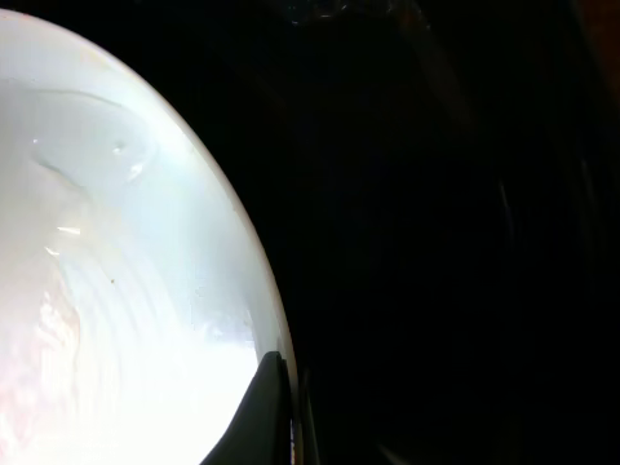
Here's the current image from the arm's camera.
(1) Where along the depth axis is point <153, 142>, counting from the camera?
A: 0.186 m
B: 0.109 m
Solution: B
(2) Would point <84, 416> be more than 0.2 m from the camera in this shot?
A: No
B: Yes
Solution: A
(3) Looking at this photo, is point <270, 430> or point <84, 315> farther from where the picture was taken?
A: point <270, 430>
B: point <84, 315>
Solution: B
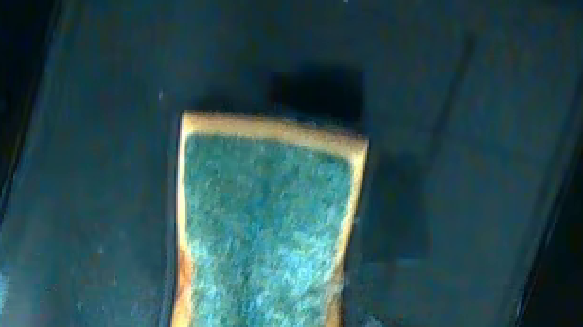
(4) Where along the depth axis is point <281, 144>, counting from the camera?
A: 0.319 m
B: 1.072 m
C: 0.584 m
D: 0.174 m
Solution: D
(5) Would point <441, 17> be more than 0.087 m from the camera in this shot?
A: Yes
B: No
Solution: A
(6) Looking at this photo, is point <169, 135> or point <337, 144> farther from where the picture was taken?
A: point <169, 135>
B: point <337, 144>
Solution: A
